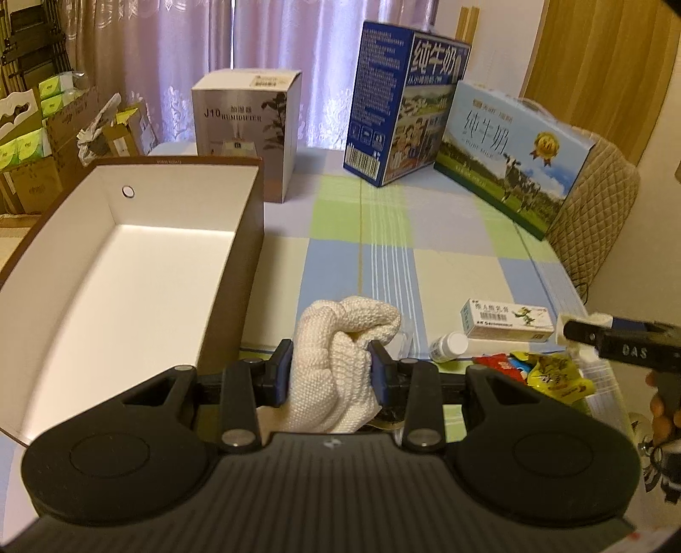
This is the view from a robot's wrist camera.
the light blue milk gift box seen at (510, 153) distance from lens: 18.6 in
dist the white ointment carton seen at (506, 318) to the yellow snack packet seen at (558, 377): 3.9 in
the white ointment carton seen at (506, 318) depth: 13.2 in
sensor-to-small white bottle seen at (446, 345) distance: 11.3 in
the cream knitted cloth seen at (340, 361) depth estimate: 5.1 in
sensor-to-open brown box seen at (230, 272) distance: 9.4 in
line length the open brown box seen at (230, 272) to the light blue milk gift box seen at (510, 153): 19.9 in
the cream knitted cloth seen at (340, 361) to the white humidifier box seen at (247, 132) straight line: 14.2 in
